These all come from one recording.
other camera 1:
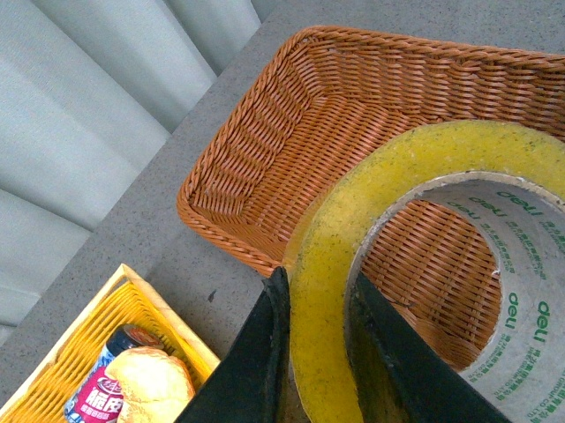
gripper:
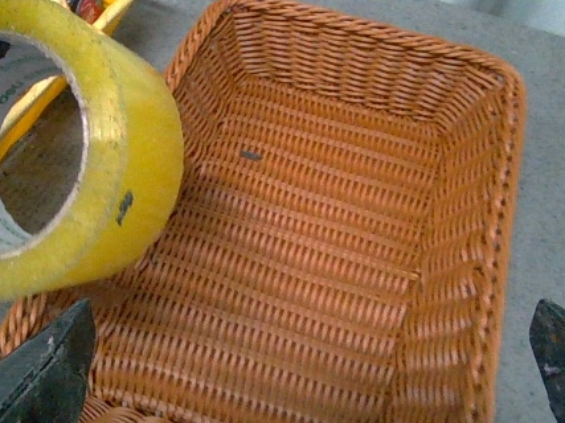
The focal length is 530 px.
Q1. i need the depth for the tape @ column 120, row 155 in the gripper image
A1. 0.168m

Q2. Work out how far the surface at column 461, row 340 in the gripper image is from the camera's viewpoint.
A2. 0.289m

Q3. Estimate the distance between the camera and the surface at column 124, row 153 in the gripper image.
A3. 0.169m

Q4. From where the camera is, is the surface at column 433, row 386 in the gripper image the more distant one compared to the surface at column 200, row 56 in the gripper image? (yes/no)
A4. No

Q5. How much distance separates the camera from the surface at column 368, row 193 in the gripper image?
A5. 0.381m

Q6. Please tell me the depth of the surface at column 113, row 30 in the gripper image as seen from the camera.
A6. 0.435m

